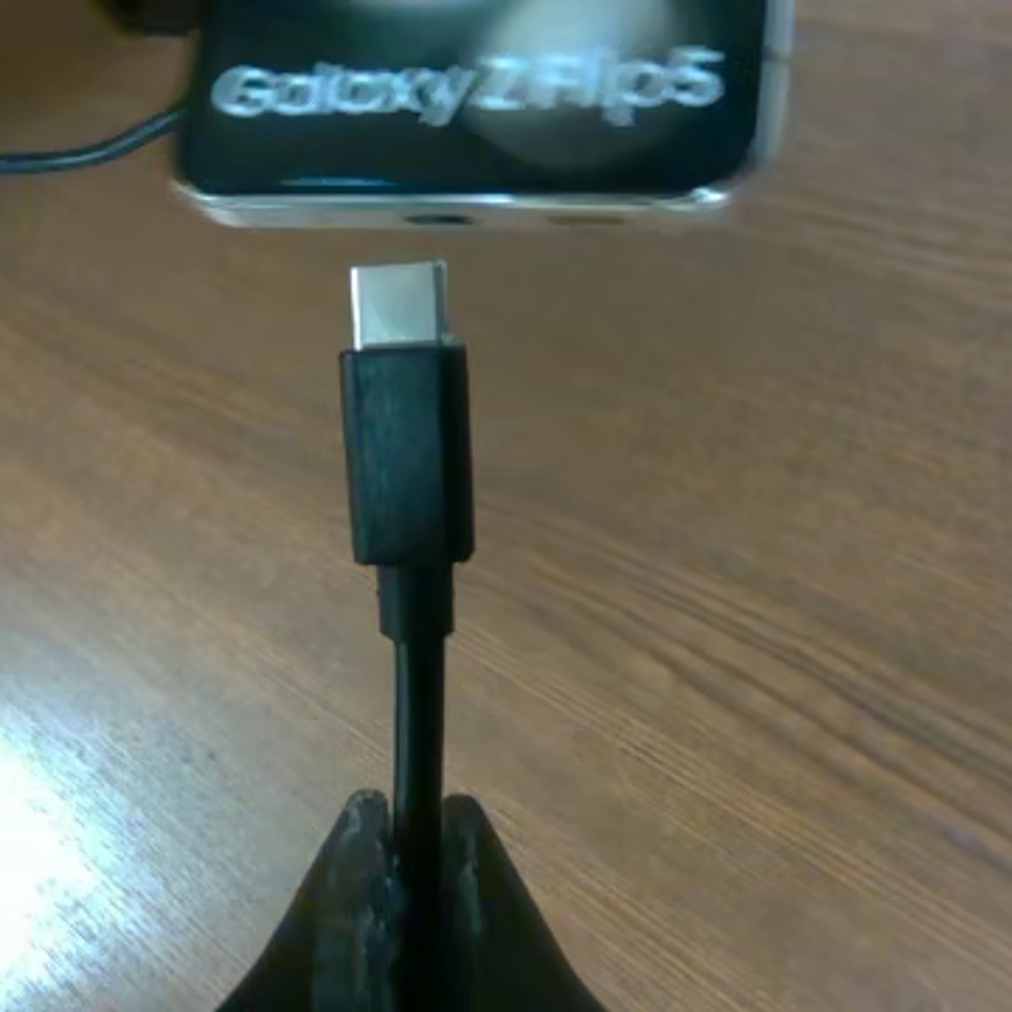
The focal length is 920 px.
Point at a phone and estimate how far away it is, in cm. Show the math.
Location: (389, 113)
Endpoints: (189, 113), (782, 113)
Apparent size = 782 - 189 = 593 px
True size ≈ 7.1 cm
Distance from the camera = focal length * true size / apparent size = 920 * 7.1 / 593 = 11.0 cm
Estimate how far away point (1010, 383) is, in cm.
29.3
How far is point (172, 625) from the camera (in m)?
0.377
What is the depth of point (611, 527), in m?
0.324
